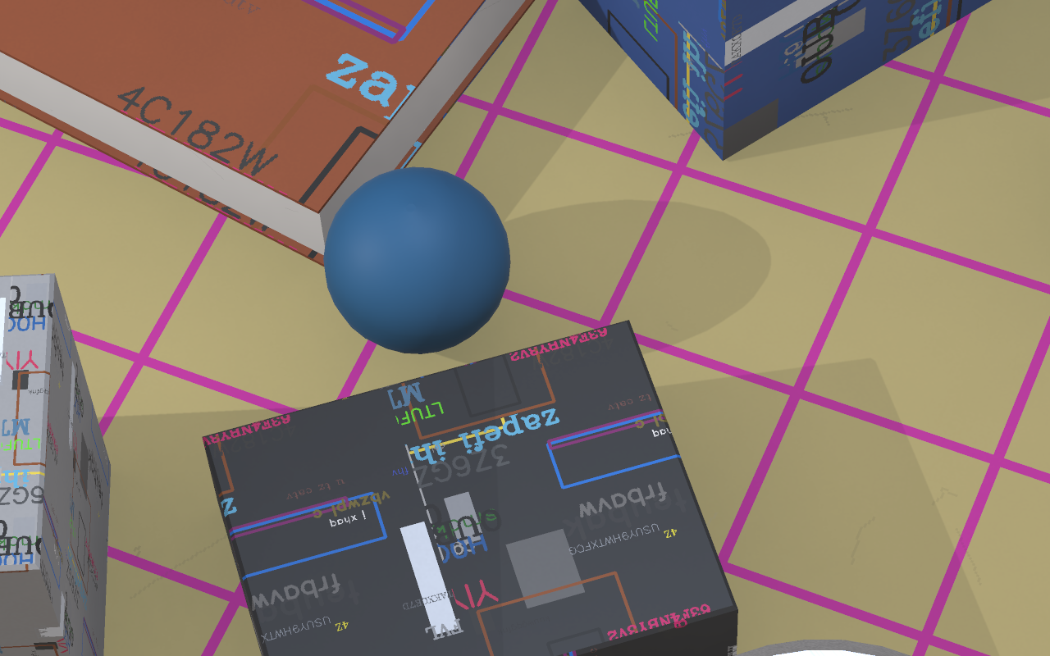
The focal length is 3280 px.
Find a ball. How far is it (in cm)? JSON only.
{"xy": [417, 260], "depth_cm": 68.1}
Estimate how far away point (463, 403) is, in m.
0.67
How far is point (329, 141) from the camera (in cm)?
71.5
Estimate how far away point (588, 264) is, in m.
0.72
